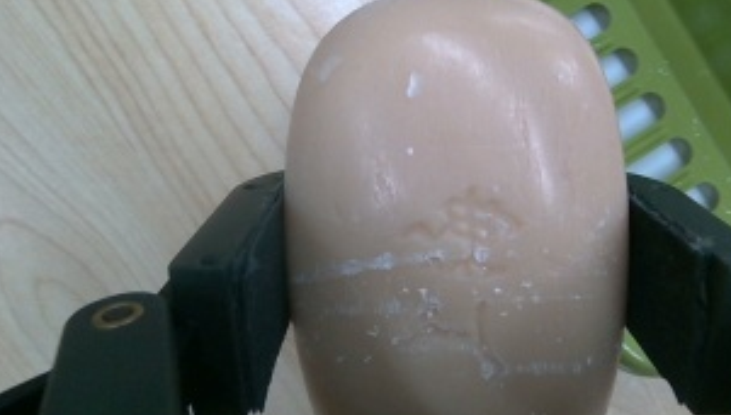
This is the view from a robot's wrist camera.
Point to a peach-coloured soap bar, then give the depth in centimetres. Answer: (455,231), 7.6 cm
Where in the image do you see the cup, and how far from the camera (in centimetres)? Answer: I don't see the cup anywhere in the frame.
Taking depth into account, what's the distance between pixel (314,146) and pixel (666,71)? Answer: From pixel (314,146) to pixel (666,71) it is 13.9 cm.
